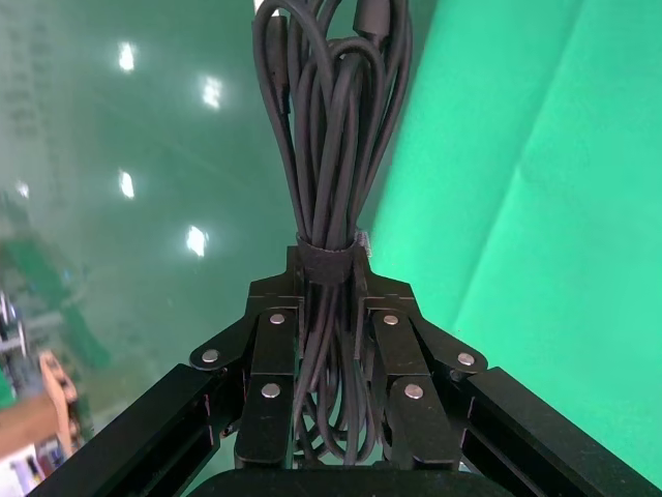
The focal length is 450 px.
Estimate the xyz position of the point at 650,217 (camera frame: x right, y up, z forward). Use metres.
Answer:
(0.227, 0.022, 0.334)

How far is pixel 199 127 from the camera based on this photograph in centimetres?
63.3

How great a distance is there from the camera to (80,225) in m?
1.027

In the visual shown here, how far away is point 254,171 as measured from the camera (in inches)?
22.80

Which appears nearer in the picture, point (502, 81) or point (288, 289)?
point (288, 289)

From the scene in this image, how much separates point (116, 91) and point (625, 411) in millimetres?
822

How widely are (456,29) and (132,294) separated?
0.816 meters

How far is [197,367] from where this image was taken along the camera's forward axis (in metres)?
0.103

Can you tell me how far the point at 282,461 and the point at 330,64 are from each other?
0.097 metres

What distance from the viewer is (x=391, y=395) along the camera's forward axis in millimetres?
96

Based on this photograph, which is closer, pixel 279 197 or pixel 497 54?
pixel 497 54

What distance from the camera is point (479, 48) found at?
372mm

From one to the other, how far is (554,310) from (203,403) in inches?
14.41

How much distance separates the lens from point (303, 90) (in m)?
0.128

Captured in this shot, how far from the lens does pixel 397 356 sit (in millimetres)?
108

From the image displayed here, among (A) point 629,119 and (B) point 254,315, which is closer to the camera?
(B) point 254,315

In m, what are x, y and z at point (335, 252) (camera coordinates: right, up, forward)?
(0.001, -0.001, 0.143)

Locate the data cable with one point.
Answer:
(327,134)
